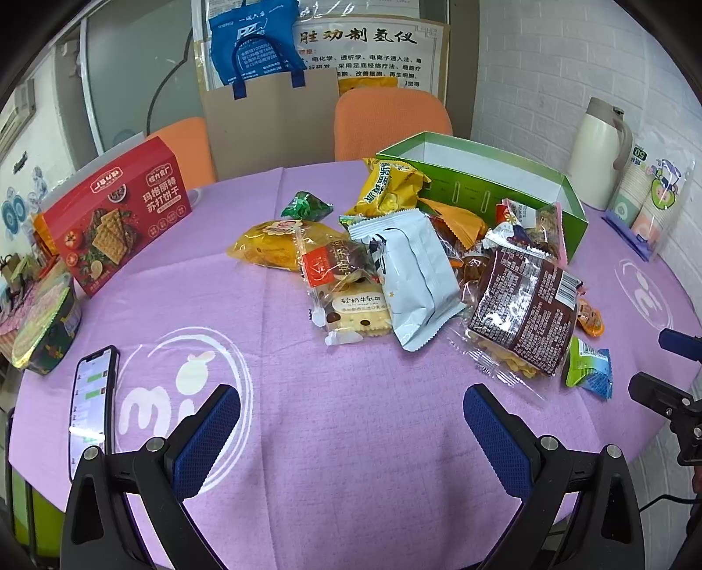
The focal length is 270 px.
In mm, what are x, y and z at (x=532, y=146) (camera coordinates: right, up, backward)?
(581, 523, -609)

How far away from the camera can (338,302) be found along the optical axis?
8.25 inches

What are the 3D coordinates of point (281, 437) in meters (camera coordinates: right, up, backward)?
(-0.046, -0.083, -0.157)

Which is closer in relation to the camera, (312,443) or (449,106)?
(312,443)

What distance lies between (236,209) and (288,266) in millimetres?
195

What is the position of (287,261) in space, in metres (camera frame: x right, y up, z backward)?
(-0.061, 0.045, -0.249)

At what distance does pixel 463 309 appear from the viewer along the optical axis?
0.211 meters

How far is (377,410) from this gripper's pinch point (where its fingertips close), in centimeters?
5.3

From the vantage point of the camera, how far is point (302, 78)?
0.573 meters

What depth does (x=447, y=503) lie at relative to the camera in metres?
0.124

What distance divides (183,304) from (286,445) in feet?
0.589

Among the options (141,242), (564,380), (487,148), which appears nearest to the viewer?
(564,380)

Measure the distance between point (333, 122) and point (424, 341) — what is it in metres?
0.795

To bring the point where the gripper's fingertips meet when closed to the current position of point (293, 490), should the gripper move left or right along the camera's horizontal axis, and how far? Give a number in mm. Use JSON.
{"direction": "left", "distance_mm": 35}

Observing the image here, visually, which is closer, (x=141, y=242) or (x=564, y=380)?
(x=564, y=380)

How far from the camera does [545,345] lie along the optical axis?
0.152m

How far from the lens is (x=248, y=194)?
0.396 meters

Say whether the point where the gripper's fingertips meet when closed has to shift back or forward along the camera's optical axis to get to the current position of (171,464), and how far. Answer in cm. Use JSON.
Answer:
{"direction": "back", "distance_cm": 7.5}

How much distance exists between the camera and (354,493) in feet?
0.434

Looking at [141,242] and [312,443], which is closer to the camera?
[312,443]

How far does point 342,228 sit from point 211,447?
0.275 metres

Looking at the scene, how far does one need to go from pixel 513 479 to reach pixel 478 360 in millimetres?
134

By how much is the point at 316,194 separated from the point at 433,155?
25.5 centimetres

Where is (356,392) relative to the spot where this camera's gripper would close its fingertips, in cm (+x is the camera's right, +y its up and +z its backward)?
(0.3, -2.3, -4.7)

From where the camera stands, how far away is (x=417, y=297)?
0.584ft

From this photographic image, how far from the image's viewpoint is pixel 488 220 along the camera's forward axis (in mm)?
288

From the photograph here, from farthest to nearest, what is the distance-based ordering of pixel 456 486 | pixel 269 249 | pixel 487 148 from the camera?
1. pixel 487 148
2. pixel 269 249
3. pixel 456 486
